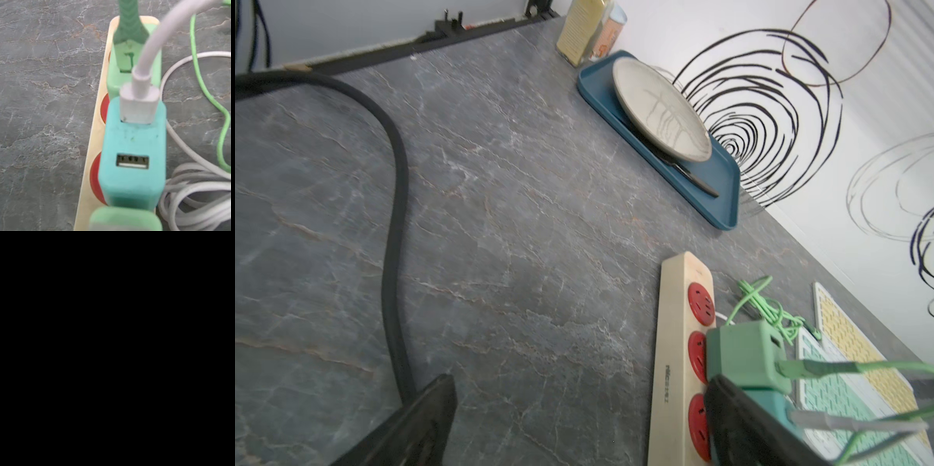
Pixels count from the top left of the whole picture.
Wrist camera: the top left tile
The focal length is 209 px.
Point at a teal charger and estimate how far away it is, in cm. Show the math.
Position in the image: (132, 178)
Edge pixels: (102, 149), (165, 157)
Size in the image = √((165 - 102)² + (157 - 149)²) = 64 px
Actual size ≈ 2.4 cm
Depth = focal length · actual size / size in the image = 209 · 2.4 / 64 = 7.8 cm
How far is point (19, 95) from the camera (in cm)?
21.5
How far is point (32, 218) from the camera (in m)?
0.158
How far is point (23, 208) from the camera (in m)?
0.163
